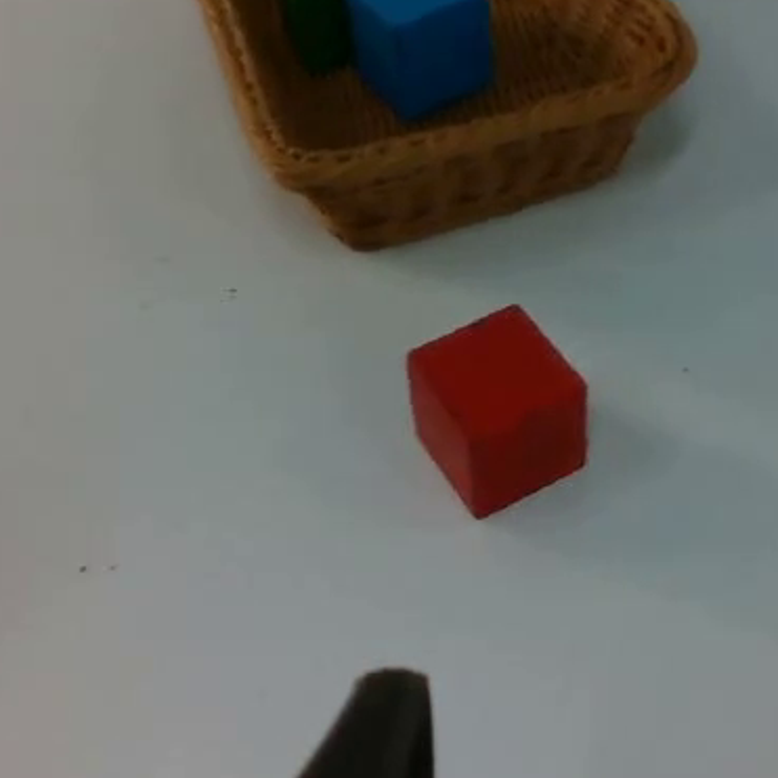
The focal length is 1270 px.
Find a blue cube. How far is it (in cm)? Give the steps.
Pixel: (420, 19)
Edge pixels: (358, 60), (489, 11)
Apparent size = sqrt((489 - 358)^2 + (60 - 11)^2) = 140 px
Actual size ≈ 7.0 cm
Distance from the camera = focal length * actual size / apparent size = 1270 * 7.0 / 140 = 63.5 cm
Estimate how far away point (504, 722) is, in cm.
42.2
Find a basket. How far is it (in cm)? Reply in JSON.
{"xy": [594, 45], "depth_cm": 61.8}
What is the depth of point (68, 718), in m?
0.43
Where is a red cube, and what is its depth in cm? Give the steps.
Pixel: (495, 397)
Edge pixels: (461, 328), (541, 488)
Apparent size = sqrt((541 - 461)^2 + (488 - 328)^2) = 179 px
Actual size ≈ 6.7 cm
Distance from the camera = focal length * actual size / apparent size = 1270 * 6.7 / 179 = 47.5 cm
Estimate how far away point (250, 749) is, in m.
0.42
